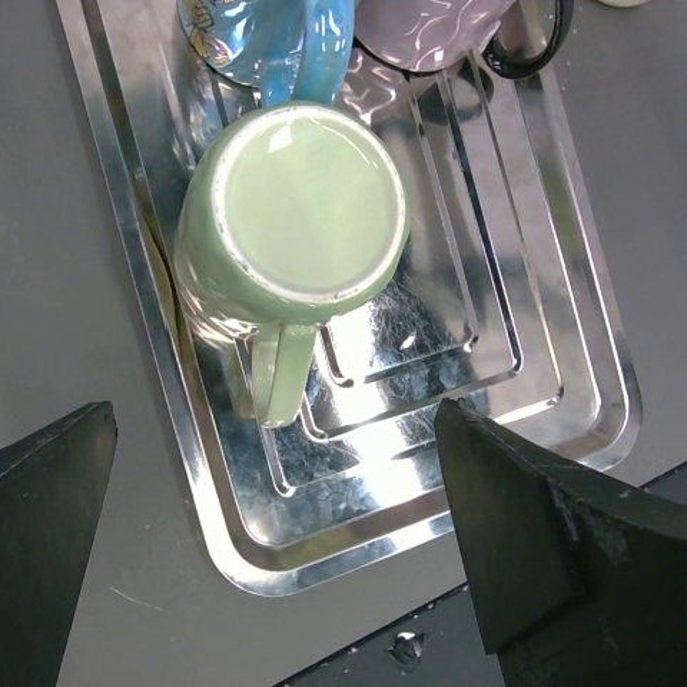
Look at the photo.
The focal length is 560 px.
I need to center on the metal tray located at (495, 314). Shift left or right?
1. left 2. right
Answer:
2.
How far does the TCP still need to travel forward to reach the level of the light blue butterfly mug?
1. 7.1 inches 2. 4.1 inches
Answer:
1.
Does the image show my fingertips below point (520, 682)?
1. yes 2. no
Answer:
2.
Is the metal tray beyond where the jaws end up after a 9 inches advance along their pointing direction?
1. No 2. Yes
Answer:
1.
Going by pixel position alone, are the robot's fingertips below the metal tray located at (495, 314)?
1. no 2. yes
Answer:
2.
